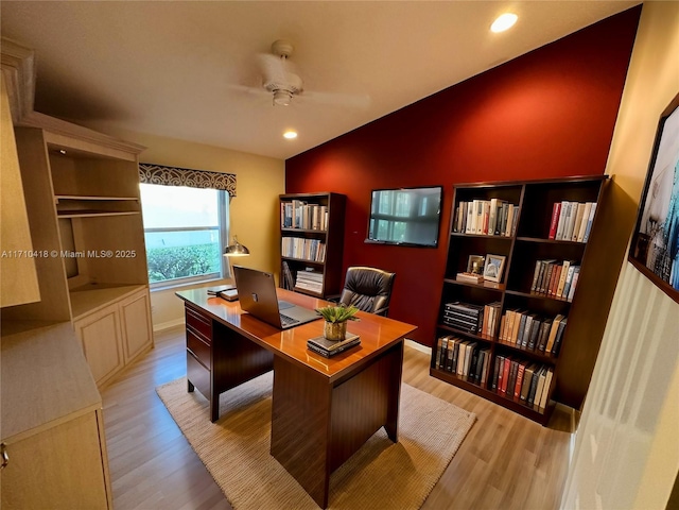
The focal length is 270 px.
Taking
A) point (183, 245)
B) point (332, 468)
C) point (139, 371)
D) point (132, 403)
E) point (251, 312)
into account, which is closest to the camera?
point (332, 468)

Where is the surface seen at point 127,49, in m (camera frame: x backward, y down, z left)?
(-1.64, -1.24, 1.27)

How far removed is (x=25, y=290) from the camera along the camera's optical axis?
103cm

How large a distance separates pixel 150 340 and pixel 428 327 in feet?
9.55

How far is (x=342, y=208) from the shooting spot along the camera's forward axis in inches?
135

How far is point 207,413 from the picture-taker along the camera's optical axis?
77.5 inches

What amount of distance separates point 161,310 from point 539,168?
4091 millimetres

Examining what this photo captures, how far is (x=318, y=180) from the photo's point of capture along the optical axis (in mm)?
3670

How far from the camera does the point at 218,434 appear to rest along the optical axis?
1798mm

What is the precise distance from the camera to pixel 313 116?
9.20ft

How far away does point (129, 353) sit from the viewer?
2.50 meters

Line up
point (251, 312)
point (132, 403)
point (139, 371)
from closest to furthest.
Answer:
1. point (251, 312)
2. point (132, 403)
3. point (139, 371)

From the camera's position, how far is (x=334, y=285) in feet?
11.8

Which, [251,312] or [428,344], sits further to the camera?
[428,344]

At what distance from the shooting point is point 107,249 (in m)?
2.65

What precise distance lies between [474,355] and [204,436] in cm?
215

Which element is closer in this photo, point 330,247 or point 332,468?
point 332,468

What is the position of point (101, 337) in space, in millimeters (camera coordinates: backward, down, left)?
(-2164, 655, 1897)

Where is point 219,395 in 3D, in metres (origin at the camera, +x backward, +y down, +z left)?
(-1.98, 1.02, 0.88)

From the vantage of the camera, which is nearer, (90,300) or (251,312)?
(251,312)

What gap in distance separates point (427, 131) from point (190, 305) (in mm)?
2630

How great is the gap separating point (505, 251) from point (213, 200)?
340 cm

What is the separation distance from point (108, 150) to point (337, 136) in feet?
7.47
